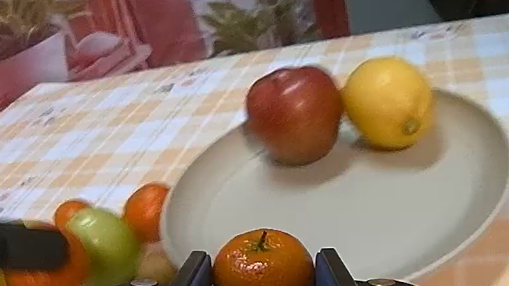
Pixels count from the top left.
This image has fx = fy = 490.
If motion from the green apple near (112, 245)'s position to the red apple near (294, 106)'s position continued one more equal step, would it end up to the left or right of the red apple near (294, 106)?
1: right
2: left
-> 1
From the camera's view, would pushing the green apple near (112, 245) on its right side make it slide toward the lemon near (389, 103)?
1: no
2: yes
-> 1
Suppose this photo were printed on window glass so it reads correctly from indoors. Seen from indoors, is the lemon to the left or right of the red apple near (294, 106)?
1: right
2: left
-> 1
